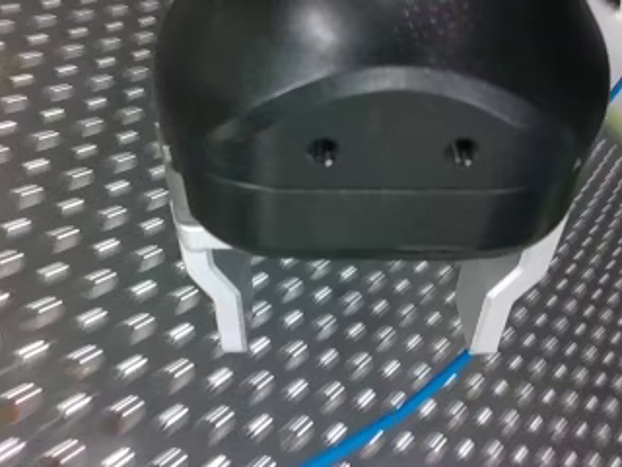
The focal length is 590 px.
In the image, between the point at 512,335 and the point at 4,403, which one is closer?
the point at 4,403

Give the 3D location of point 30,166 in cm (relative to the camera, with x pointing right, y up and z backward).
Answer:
(-9.4, 2.2, -20.1)

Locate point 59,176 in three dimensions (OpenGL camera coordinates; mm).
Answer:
(-86, 20, -205)

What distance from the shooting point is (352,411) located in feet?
0.678

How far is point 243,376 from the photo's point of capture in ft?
0.637

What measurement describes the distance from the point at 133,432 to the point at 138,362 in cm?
2.1

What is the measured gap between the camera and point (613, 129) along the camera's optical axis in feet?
1.497

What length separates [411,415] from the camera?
21.7cm

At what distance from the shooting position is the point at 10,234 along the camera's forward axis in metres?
0.185

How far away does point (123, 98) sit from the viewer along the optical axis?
23.9 centimetres

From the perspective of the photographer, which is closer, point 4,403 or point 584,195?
point 4,403

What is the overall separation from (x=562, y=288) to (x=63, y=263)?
0.243 m

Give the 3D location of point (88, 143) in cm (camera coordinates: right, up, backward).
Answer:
(-8.1, 3.3, -21.8)

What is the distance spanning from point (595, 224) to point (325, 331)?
0.225 meters

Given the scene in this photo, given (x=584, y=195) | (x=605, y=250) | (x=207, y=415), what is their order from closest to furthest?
(x=207, y=415) < (x=605, y=250) < (x=584, y=195)

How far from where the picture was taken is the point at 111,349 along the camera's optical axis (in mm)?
179

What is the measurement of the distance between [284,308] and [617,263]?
231 millimetres

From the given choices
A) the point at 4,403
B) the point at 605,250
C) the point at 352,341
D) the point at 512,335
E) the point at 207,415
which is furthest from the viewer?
the point at 605,250

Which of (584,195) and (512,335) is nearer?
(512,335)

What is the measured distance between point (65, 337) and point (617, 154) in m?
0.405

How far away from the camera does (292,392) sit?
0.199 m

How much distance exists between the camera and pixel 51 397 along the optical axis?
163mm

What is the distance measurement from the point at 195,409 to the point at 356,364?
0.065m
